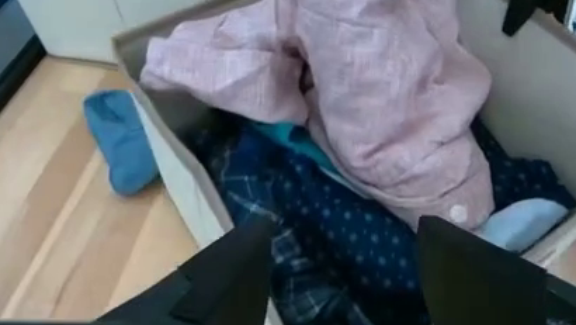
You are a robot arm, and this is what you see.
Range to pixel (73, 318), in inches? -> 16.6 in
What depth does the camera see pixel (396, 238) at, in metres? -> 0.307 m
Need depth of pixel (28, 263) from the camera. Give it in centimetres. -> 45.6 cm
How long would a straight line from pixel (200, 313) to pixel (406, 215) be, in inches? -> 10.1 in
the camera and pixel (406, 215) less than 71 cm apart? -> Yes
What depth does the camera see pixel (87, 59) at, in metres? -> 0.635 m
